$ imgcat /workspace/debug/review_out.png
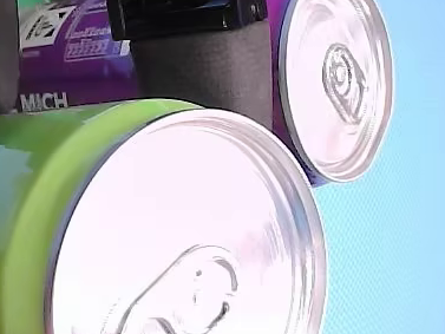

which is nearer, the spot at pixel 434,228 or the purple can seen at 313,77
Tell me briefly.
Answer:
Should be the purple can seen at 313,77.
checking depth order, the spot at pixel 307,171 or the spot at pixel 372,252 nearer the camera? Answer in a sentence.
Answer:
The spot at pixel 307,171 is closer.
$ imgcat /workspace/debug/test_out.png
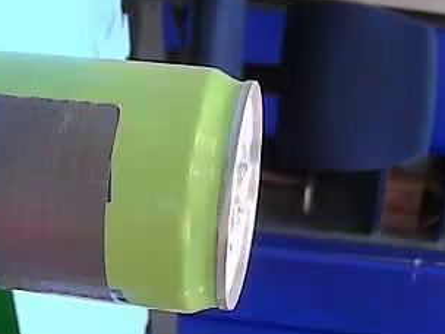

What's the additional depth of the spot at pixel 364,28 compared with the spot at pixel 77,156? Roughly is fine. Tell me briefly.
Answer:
Looks like 64in.
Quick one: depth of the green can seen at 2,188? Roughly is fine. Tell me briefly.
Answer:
Maybe 8in.
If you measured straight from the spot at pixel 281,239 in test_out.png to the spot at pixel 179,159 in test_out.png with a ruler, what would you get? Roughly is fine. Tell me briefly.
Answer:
~110in
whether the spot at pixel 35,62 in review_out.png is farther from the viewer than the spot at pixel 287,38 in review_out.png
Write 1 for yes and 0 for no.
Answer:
1
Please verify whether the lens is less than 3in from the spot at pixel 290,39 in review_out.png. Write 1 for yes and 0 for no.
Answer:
0
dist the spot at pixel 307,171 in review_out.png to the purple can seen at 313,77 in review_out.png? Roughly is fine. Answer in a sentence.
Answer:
The distance is about 1in.
